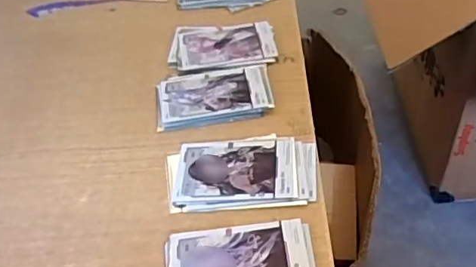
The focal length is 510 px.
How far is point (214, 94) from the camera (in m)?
0.49
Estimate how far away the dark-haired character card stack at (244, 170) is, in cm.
43.0
